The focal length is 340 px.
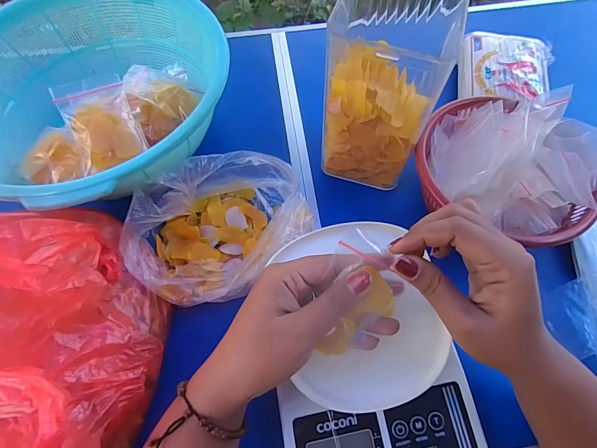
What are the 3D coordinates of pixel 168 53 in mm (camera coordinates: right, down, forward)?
(-172, -227, 475)

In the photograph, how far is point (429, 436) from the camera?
26.9 cm

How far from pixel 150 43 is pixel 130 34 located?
0.090ft

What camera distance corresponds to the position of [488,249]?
20.1cm

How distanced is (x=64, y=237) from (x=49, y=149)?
14.5cm

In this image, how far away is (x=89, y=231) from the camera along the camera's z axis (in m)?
0.298

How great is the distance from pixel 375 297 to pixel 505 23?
59.9 cm

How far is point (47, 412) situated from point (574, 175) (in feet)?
1.351

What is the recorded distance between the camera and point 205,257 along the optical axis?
36.0cm

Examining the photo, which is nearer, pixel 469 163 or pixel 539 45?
pixel 469 163

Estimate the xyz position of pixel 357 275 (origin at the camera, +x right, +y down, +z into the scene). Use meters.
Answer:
(0.041, 0.036, 0.231)

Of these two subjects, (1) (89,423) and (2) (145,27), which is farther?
(2) (145,27)

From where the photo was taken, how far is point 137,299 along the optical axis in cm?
32.1

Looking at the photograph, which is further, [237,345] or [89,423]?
[89,423]

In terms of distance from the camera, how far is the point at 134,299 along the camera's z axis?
1.050 ft

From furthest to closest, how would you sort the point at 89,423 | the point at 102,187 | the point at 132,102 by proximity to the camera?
the point at 132,102
the point at 102,187
the point at 89,423

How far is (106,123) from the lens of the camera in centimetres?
34.1

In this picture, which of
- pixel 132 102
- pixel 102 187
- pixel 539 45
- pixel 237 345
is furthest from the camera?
pixel 539 45

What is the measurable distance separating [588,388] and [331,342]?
0.588 ft

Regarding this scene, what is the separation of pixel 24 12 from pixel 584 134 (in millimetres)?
620

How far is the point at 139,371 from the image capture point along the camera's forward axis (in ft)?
0.962

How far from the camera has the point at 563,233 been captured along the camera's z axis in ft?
1.022

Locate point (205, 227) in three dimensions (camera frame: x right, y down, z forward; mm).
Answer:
(-98, 5, 377)
